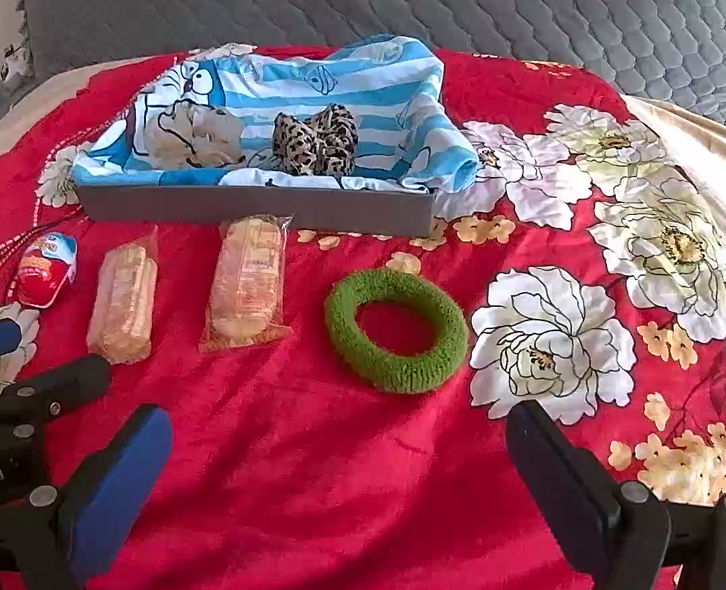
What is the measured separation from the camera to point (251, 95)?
417 millimetres

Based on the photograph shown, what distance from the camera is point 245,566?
14.6 cm

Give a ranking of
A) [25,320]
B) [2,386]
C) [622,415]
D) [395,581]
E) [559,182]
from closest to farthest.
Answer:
[395,581], [622,415], [2,386], [25,320], [559,182]

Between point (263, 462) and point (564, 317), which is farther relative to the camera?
point (564, 317)

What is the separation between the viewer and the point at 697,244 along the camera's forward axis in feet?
0.83

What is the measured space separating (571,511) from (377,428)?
127mm

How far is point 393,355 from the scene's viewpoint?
20.2 cm

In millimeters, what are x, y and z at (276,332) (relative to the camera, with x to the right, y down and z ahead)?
(-47, 20, 219)

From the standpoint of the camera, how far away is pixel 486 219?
0.917ft

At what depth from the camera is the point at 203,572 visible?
0.14 metres

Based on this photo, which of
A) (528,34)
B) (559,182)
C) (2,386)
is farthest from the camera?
(528,34)

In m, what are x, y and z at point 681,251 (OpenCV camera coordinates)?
(0.253, -0.033, 0.255)

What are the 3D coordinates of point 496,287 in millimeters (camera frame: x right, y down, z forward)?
(79, -4, 238)

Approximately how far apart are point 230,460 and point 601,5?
773 mm

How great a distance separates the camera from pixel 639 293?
234mm

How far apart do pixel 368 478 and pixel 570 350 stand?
132 millimetres

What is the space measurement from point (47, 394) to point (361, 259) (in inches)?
7.80

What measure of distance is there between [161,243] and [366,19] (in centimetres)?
49.7

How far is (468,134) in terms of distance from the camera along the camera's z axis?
1.166 ft

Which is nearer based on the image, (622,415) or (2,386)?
(622,415)

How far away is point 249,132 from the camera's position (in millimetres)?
370

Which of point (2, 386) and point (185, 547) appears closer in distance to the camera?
point (185, 547)

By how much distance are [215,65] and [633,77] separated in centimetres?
67.1
